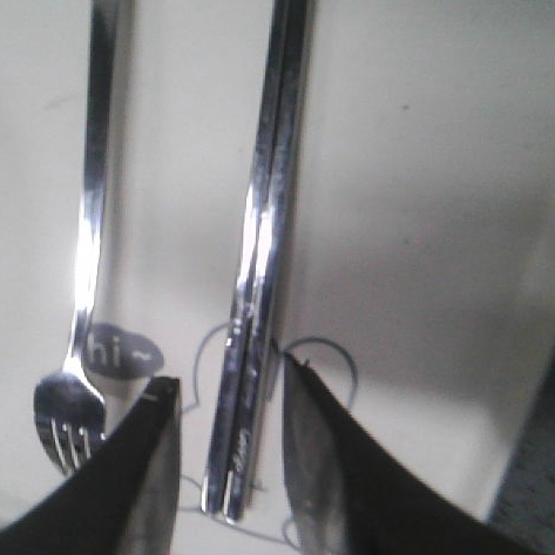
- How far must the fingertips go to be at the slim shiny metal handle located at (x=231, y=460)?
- The fingertips are 69 mm from the slim shiny metal handle located at (x=231, y=460).
